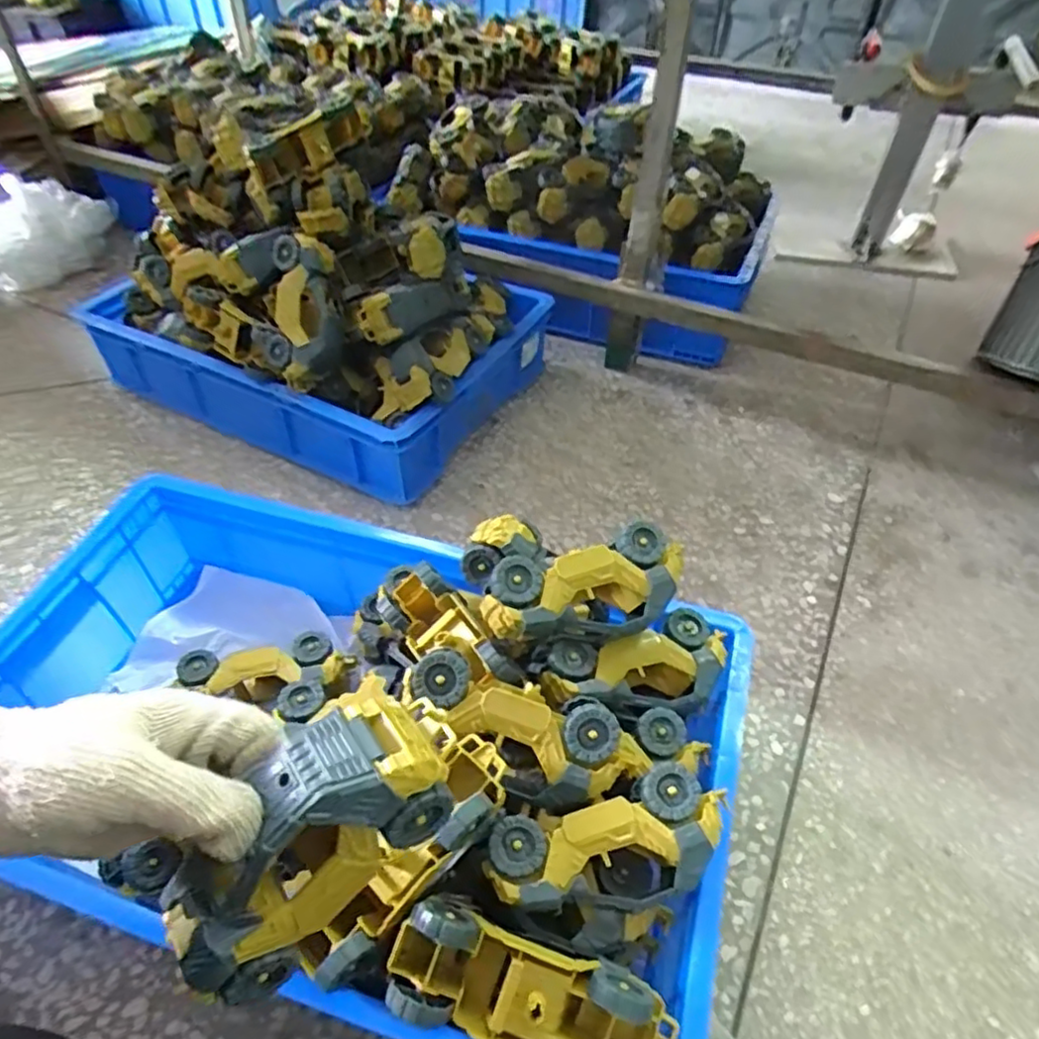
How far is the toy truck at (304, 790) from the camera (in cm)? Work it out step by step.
Edge pixels: (180, 966), (420, 726)
Physical size ≈ 16.2 cm
Apparent size = √((420 − 180)² + (966 − 726)²) = 339 px
Focal length ≈ 680 px
Distance from the camera = focal length × physical size ÷ apparent size = 680 × 16.2 ÷ 339 = 32.5 cm
